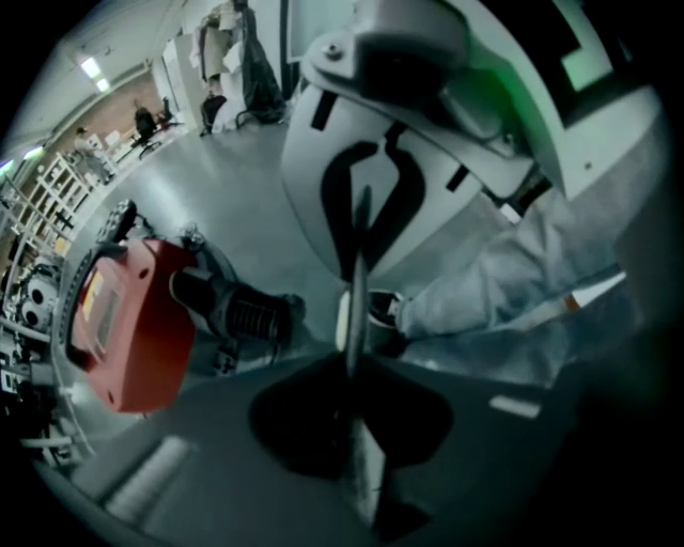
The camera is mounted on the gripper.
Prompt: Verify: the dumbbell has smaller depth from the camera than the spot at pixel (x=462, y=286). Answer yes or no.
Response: I don't see the dumbbell anywhere in the frame.

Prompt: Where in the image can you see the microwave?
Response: I don't see any microwave in this image.

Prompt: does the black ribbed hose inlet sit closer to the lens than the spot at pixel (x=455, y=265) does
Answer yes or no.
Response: yes

